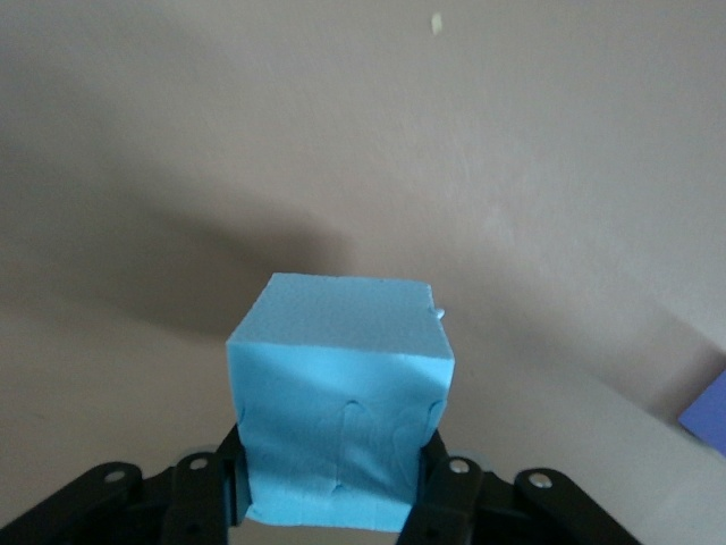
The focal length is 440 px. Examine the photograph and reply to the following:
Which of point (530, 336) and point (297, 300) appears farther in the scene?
point (530, 336)

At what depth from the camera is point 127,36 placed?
0.171 m

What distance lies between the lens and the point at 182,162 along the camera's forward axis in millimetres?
190

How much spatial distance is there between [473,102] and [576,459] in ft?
0.807

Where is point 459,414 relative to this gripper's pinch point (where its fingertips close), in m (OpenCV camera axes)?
(0.067, 0.022, 0.103)

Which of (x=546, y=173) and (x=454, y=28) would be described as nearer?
(x=454, y=28)

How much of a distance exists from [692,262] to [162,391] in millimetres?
308

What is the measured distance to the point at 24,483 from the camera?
232mm

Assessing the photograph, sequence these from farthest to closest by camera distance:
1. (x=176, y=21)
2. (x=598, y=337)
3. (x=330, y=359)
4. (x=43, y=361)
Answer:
(x=598, y=337) > (x=43, y=361) > (x=176, y=21) > (x=330, y=359)

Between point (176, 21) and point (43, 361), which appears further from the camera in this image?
point (43, 361)

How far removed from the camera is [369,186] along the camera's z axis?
20.8 centimetres

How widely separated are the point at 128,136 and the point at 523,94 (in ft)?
0.581

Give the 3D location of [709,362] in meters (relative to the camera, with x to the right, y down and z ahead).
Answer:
(0.228, 0.057, 0.290)

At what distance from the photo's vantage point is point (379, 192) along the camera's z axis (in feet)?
0.690

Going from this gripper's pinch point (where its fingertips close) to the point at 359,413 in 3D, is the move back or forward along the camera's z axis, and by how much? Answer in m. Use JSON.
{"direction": "back", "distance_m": 0.047}

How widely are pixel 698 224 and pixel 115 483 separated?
300mm

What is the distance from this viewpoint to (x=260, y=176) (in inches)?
7.80

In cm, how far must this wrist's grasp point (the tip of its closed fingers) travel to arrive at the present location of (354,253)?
9.2

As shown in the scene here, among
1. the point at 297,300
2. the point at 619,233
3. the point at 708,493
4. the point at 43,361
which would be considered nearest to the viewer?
the point at 297,300

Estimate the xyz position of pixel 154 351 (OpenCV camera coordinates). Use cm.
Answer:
(-10.6, 3.7, 21.8)

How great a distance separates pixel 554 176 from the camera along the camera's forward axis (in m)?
0.223

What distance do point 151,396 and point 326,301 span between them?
14.1 centimetres

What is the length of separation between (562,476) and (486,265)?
0.137m

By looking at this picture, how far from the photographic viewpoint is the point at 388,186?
210 millimetres

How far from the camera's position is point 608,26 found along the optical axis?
0.202m

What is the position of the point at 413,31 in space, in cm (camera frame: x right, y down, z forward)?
(2.0, -10.6, 18.8)

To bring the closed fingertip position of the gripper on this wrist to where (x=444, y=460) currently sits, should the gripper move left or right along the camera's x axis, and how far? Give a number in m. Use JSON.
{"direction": "right", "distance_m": 0.031}
